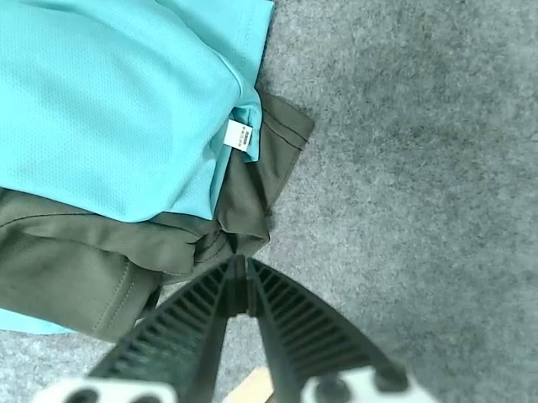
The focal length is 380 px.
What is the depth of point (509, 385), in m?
0.230
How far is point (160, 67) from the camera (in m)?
0.179
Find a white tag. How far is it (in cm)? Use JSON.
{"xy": [238, 136], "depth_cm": 19.3}
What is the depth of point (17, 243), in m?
0.171
